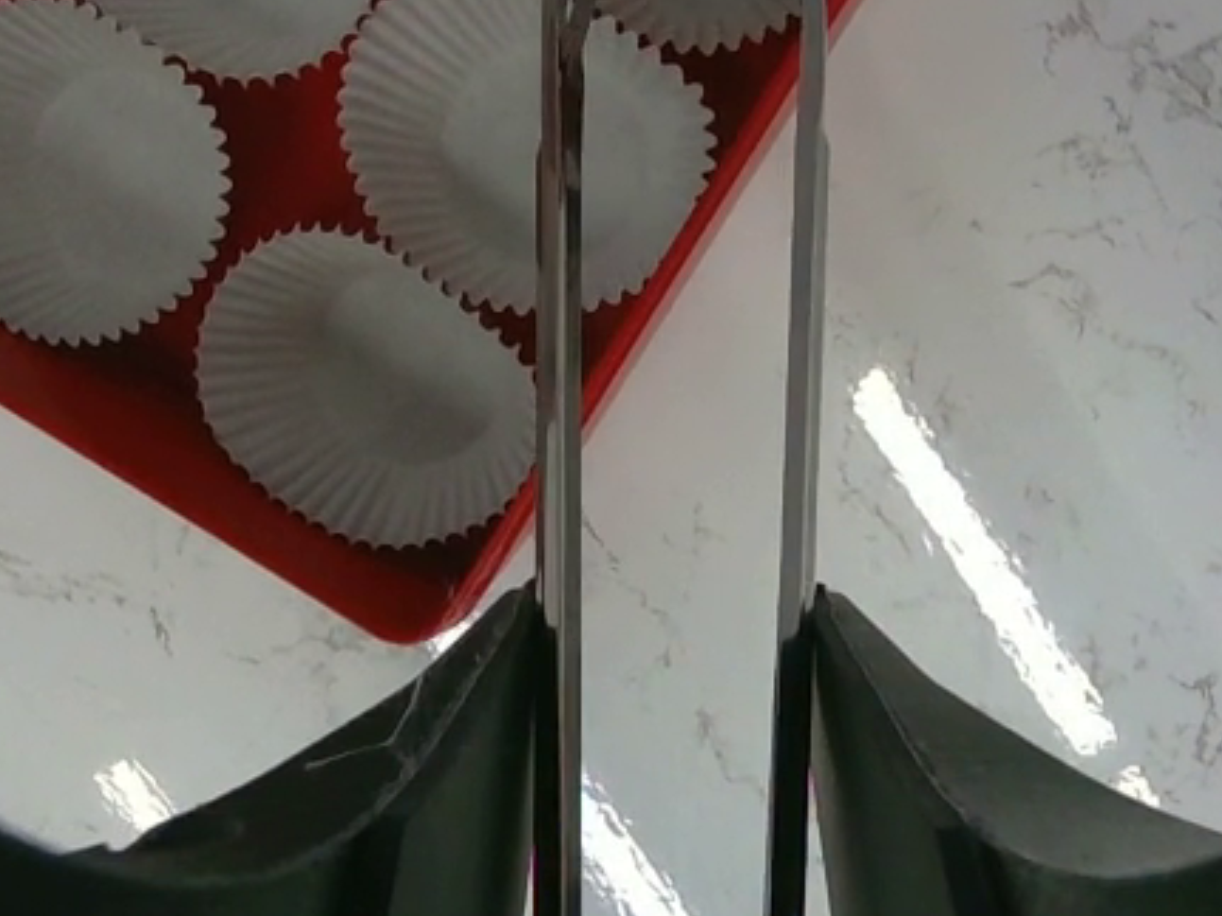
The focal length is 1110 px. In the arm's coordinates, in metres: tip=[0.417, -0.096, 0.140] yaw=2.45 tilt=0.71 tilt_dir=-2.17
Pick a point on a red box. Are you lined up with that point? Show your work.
Red box: pixel (126, 418)
Where the gripper would land if lowered vertically: (717, 466)
Offset right in the picture ≈ -0.125 m
Offset up in the picture ≈ 0.017 m
Picture right, in the arm's axes = (cos(yaw), sin(yaw)) = (cos(2.45), sin(2.45)) = (-0.770, 0.638)
Picture up, in the arm's axes = (-sin(yaw), cos(yaw)) = (-0.638, -0.770)
Move = offset right * picture right + offset up * picture up = -0.125 * (-0.770, 0.638) + 0.017 * (-0.638, -0.770) = (0.085, -0.093) m
Target = tip + move = (0.417, -0.096) + (0.085, -0.093) = (0.502, -0.189) m
Length of the move = sqrt(0.085^2 + (-0.093)^2) = 0.126 m
Lined up (within 0.02 m)? 0.126 >= 0.02, so no
